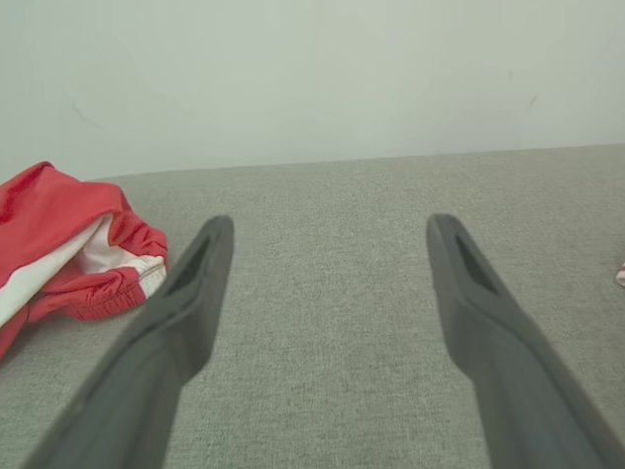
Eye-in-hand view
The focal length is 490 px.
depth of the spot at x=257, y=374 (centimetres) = 24.9
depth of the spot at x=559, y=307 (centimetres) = 26.6
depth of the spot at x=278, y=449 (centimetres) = 21.6
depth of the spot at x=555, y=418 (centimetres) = 6.6
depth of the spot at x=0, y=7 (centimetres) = 55.2
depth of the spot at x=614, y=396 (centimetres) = 22.3
